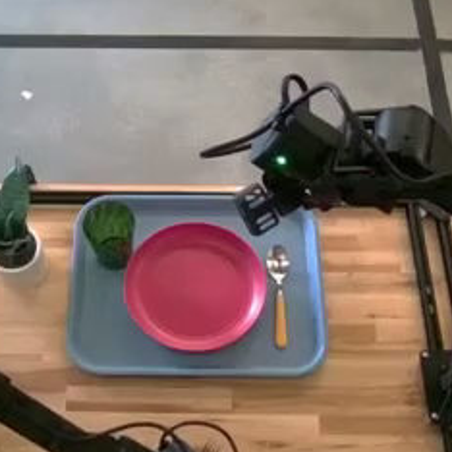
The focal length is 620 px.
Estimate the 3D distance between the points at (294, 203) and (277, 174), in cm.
4.1
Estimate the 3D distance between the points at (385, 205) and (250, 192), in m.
0.154
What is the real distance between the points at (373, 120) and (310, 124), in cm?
7.4
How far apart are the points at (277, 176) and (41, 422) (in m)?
0.399
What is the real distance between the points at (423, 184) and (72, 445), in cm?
47.6
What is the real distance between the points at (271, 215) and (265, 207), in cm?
1.2
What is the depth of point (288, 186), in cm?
71.8
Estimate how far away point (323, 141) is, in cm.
58.5
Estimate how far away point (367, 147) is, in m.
0.726
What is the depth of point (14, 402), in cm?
68.8
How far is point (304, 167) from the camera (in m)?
0.598
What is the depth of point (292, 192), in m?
0.719
